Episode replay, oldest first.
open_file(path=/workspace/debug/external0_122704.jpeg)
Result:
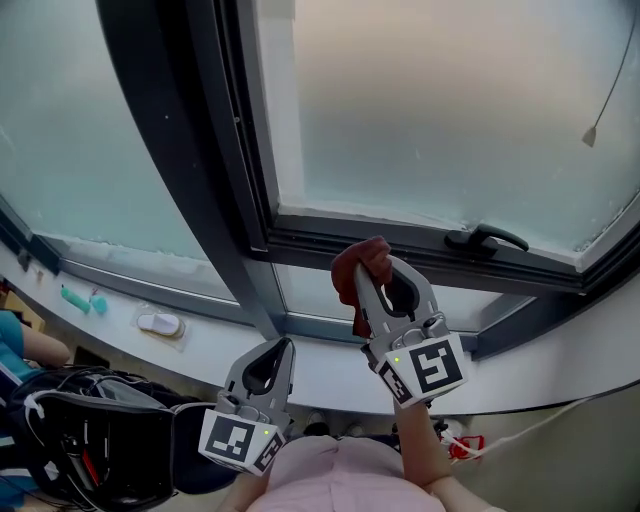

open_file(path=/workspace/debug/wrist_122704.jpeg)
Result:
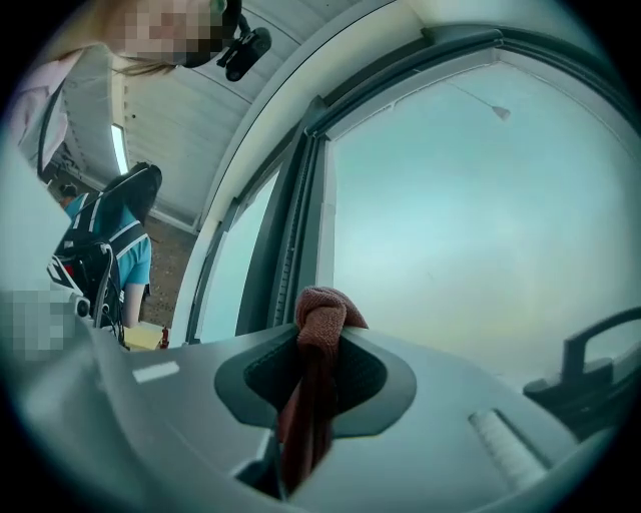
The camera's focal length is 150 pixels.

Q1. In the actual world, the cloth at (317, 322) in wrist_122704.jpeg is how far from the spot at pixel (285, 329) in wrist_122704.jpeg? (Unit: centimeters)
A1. 2.2 cm

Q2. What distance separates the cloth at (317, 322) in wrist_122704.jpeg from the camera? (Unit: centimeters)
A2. 8.9 cm

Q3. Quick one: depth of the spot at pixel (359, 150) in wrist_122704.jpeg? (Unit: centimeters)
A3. 35.4 cm

